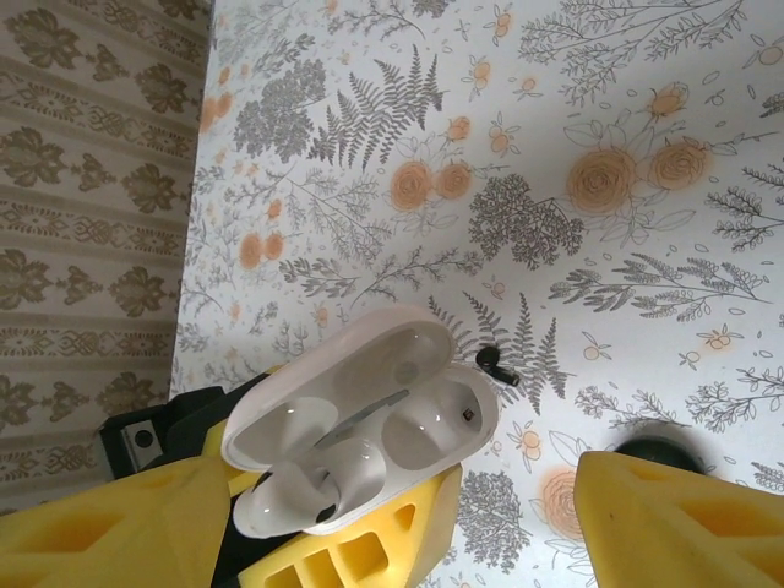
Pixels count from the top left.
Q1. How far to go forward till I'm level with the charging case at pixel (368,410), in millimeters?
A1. 21 millimeters

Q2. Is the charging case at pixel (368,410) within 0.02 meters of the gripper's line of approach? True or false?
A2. True

